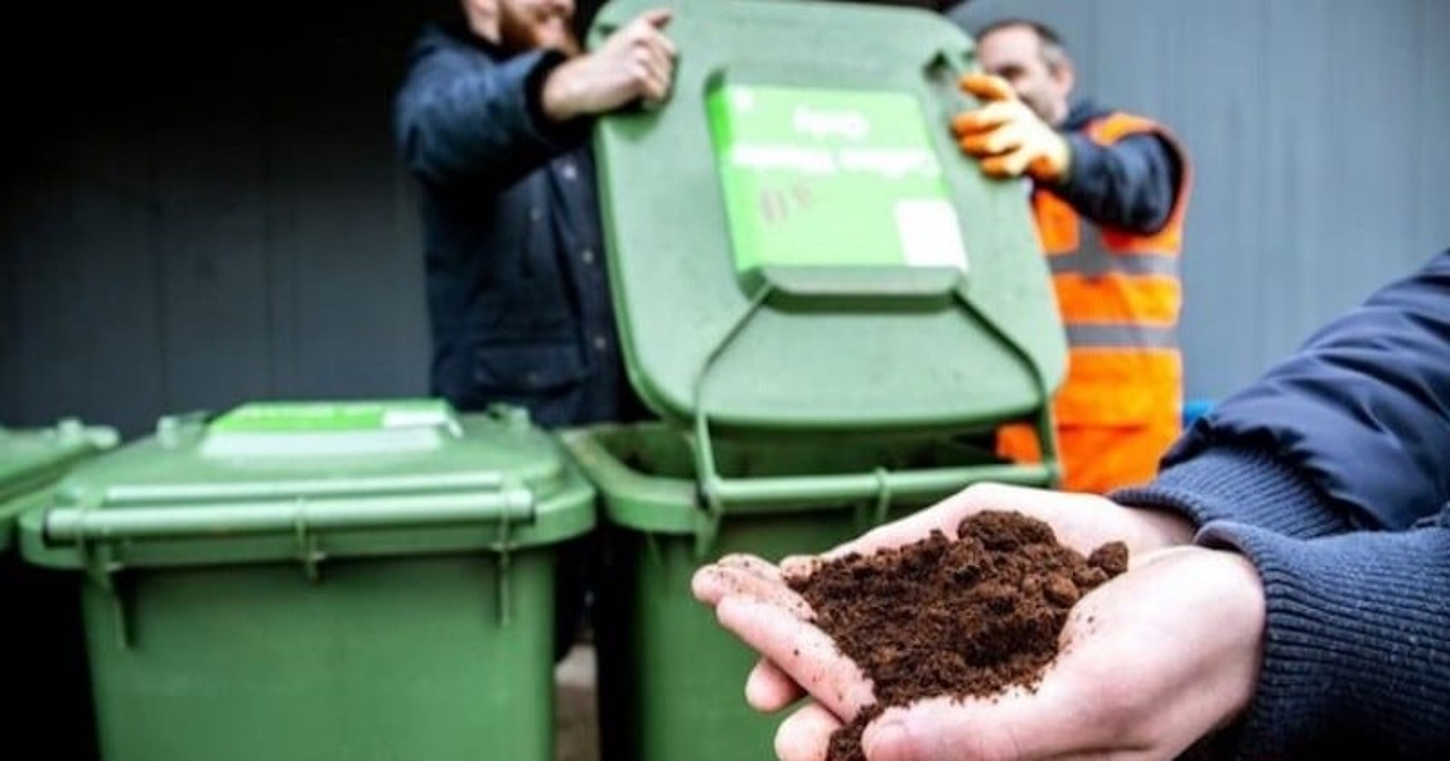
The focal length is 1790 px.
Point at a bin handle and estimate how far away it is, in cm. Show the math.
Location: (850, 482)
Edges: (698, 468), (1053, 439)
Size in pixels = sqrt((1053 - 698)^2 + (468 - 439)^2) = 356 px
Actual size ≈ 42.5 cm
Depth = focal length * actual size / size in pixels = 1790 * 42.5 / 356 = 213.7 cm
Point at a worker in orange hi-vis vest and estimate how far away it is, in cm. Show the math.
Location: (1090, 249)
Edges: (1039, 24), (1140, 481)
Size in pixels = sqrt((1140 - 1039)^2 + (481 - 24)^2) = 468 px
Actual size ≈ 78.8 cm
Depth = focal length * actual size / size in pixels = 1790 * 78.8 / 468 = 301.4 cm
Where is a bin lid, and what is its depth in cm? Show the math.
Location: (312, 486)
Edges: (24, 513), (579, 475)
Size in pixels = sqrt((579 - 24)^2 + (513 - 475)^2) = 556 px
Actual size ≈ 64.0 cm
Depth = focal length * actual size / size in pixels = 1790 * 64.0 / 556 = 206.0 cm
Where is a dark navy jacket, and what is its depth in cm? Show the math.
Location: (510, 238)
Edges: (455, 31), (557, 423)
Size in pixels = sqrt((557 - 455)^2 + (423 - 31)^2) = 405 px
Actual size ≈ 64.0 cm
Depth = focal length * actual size / size in pixels = 1790 * 64.0 / 405 = 282.9 cm
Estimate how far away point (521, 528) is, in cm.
207.5
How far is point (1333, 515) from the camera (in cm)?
176.8
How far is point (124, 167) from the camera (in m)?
3.679
